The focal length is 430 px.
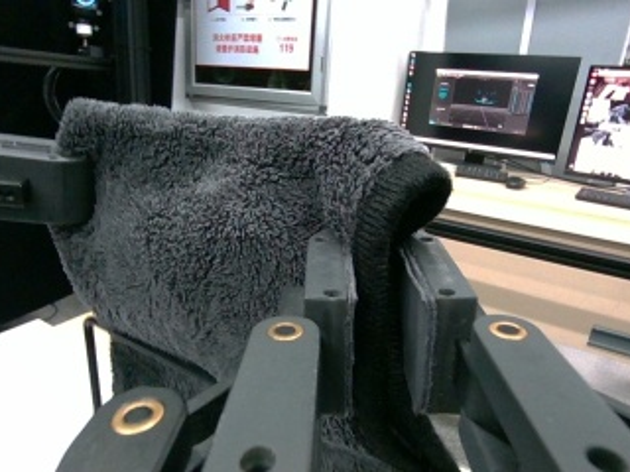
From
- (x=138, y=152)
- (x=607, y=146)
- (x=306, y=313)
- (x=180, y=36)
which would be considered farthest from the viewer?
(x=180, y=36)

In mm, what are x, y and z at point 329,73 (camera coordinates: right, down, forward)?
(50, -536, 1409)

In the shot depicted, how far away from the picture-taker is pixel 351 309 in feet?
0.239

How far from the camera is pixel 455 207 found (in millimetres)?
1289

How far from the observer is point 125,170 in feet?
0.497

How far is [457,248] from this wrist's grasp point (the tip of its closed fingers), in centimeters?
135.0

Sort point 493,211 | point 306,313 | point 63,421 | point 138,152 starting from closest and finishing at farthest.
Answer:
point 306,313 < point 138,152 < point 63,421 < point 493,211

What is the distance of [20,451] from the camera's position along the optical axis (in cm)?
44.6

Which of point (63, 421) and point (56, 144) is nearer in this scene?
point (56, 144)

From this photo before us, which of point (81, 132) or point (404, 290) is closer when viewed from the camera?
point (404, 290)

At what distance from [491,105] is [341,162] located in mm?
1699

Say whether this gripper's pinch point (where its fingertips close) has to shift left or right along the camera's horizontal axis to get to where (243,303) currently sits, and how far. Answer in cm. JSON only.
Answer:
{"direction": "left", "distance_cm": 3.2}

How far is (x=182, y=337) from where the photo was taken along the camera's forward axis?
0.129 metres

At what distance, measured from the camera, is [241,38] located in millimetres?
1547

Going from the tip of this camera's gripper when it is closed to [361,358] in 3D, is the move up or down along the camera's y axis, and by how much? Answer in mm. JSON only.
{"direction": "down", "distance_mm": 19}

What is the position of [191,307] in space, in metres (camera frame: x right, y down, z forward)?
(-0.035, 0.021, 0.124)

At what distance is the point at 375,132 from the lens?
95mm

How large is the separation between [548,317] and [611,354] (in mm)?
193

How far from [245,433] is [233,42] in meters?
1.715

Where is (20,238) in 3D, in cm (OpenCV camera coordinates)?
(-97.8, 1.0, 145.5)

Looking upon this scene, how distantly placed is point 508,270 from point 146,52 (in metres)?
1.389

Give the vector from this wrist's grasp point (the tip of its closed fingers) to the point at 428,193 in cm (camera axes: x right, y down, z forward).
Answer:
(1.2, -1.6, -1.8)

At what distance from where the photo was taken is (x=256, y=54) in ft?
5.028

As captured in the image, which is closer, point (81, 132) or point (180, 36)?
point (81, 132)

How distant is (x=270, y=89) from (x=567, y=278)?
115.4cm

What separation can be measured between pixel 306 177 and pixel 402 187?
0.025m

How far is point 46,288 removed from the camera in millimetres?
1585
